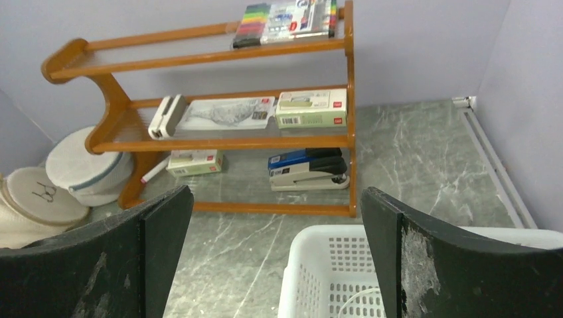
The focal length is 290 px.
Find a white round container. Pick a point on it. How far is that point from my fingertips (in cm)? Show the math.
Where the fingertips would meet: pixel (275, 193), depth: about 14.9 cm
White round container: pixel (92, 175), depth: about 56.9 cm
Ahead = object depth - fingertip depth = 56.9 - 14.9 = 42.0 cm
Right of the fingertips: about -38.1 cm
Down from the fingertips: about 1.6 cm
Straight-line distance = sqrt(ahead^2 + right^2 + down^2) = sqrt(42.0^2 + (-38.1)^2 + 1.6^2) = 56.7 cm
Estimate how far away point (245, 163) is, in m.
0.65
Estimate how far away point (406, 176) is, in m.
0.55
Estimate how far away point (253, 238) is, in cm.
52.9
